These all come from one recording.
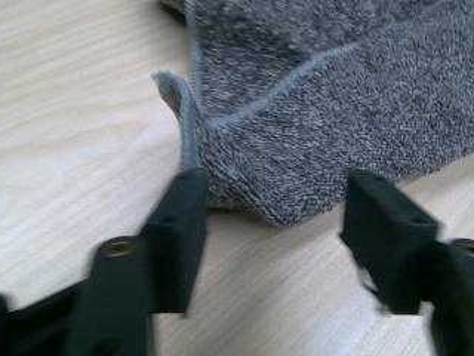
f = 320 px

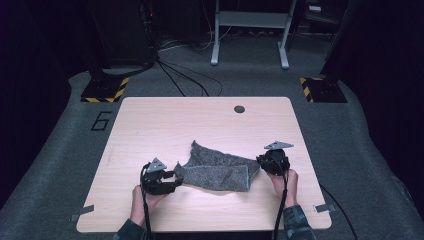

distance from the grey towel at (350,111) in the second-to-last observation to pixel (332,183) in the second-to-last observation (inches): 2
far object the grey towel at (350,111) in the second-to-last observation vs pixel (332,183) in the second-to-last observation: grey towel at (350,111) in the second-to-last observation
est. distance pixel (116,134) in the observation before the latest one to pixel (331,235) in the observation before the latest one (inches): 4
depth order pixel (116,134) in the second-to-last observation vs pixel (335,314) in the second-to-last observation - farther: pixel (116,134) in the second-to-last observation
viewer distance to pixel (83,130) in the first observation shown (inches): 6
